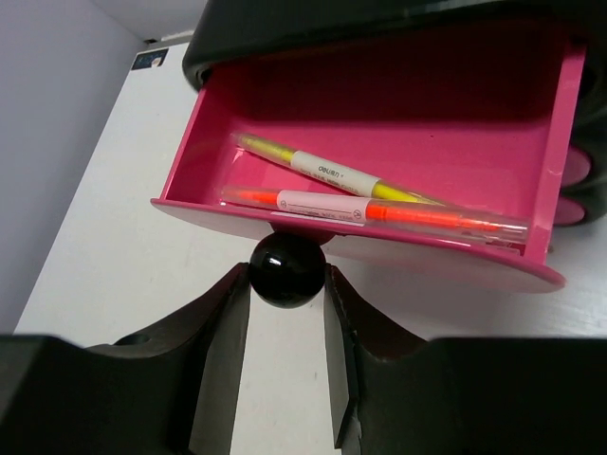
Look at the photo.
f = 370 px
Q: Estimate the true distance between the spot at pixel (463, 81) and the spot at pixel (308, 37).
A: That's roughly 0.066 meters.
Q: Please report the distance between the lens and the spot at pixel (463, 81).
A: Its depth is about 0.151 meters.
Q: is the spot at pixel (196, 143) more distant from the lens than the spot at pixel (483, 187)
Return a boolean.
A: True
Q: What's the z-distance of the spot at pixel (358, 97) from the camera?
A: Close to 0.178 meters.
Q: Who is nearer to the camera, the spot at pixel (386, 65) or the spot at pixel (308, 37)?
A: The closer one is the spot at pixel (308, 37).
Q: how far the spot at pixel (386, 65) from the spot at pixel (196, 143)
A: Roughly 0.102 meters in a straight line.
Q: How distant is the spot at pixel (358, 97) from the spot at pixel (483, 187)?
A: Roughly 0.076 meters in a straight line.
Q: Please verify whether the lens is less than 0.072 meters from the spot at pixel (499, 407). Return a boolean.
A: True
